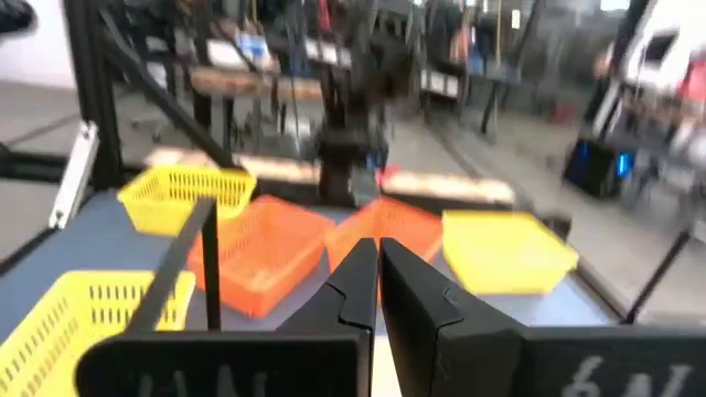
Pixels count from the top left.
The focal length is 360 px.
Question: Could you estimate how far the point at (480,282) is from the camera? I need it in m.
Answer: ~0.461 m.

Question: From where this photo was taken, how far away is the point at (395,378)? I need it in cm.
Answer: ~33.3 cm.

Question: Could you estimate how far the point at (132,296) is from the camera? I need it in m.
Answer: ~0.333 m.

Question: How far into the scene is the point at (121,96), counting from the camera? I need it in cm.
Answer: ~52.4 cm.

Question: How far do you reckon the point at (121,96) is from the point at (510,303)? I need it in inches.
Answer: ~24.1 in.

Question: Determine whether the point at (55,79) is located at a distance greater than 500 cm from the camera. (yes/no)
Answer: No.

